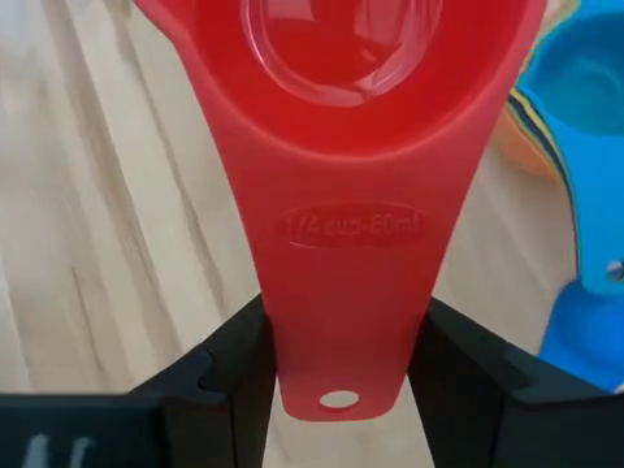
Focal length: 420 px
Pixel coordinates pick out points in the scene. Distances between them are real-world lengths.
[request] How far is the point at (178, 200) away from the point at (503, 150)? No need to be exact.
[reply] Estimated: 23 centimetres.
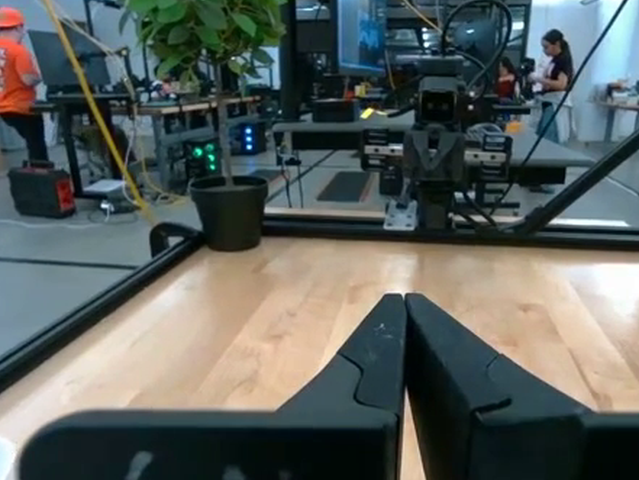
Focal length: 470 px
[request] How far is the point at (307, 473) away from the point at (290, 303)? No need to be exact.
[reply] Estimated: 52 centimetres.
